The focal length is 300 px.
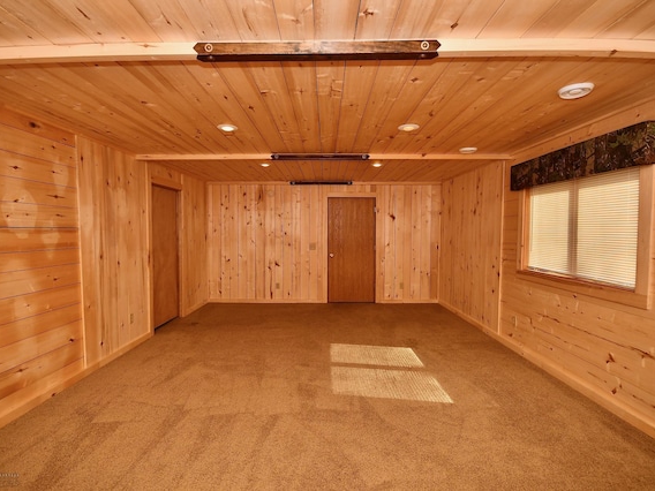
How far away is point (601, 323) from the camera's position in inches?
92.7

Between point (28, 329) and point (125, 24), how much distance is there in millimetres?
2299

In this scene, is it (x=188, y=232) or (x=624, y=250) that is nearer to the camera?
(x=624, y=250)

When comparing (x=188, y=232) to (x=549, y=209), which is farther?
(x=188, y=232)

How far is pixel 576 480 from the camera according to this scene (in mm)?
1631

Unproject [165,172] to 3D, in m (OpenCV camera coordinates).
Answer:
(-2.25, -1.02, 4.09)

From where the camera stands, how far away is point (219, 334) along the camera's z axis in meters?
3.83

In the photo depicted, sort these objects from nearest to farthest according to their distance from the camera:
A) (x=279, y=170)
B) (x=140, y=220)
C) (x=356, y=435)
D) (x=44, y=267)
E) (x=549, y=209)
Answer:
(x=356, y=435) → (x=44, y=267) → (x=549, y=209) → (x=140, y=220) → (x=279, y=170)

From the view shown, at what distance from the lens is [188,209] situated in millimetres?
4747

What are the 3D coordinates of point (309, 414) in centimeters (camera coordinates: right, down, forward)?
(-13, 123, 217)

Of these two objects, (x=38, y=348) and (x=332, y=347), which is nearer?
(x=38, y=348)

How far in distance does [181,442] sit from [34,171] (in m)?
2.30

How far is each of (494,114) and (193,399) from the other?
3.21 metres

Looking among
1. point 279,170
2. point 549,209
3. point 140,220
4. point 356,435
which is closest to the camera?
point 356,435

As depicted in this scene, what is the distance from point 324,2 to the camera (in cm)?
117

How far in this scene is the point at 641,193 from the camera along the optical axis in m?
2.07

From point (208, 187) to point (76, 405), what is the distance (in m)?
3.95

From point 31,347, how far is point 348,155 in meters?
3.33

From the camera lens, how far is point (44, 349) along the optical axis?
91.7 inches

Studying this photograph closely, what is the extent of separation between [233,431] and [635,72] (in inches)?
127

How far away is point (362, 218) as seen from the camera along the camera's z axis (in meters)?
5.57

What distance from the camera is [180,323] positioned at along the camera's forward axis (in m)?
4.30

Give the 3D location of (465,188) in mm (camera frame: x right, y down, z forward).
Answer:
(2103, -876, 4639)
